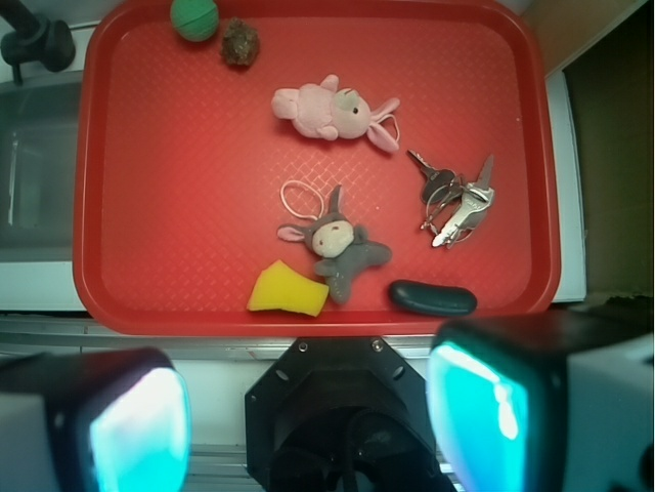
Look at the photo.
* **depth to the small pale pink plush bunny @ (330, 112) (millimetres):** 255
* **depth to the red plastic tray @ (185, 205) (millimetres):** 281
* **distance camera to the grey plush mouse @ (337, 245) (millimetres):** 243
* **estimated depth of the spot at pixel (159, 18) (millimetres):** 287
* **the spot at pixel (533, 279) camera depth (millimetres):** 280
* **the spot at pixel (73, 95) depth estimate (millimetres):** 286
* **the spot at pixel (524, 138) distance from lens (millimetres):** 289
